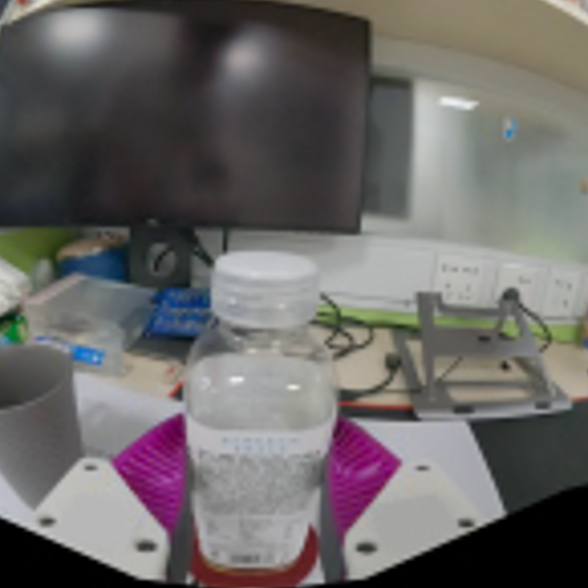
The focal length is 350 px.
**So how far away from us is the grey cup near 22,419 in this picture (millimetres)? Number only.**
128

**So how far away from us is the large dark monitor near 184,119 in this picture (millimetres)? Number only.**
385

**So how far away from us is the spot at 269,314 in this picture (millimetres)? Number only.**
100

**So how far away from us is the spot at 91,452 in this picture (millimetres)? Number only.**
230

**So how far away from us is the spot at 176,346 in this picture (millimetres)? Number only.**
428

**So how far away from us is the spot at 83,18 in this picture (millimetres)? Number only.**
294

